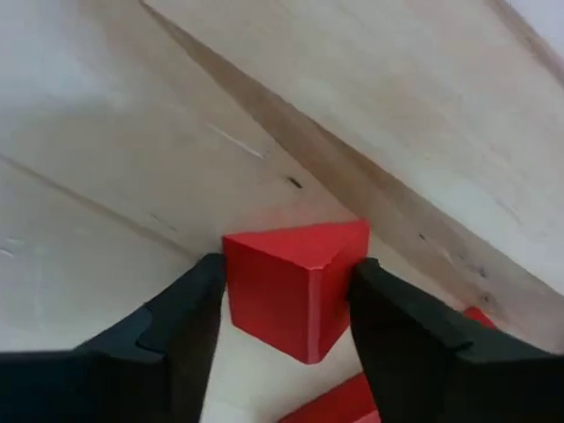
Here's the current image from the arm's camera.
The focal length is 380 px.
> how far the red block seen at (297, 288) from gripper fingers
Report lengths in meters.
0.022 m.
